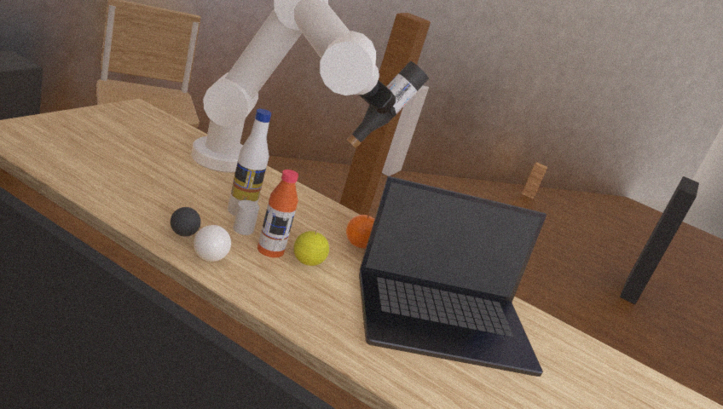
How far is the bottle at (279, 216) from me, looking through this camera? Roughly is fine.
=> Around 1.2 meters.
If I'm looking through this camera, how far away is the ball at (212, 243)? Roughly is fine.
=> Around 1.2 meters.
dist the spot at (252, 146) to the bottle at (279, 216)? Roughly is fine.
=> Around 0.2 meters.
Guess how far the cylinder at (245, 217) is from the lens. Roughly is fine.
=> Around 1.3 meters.
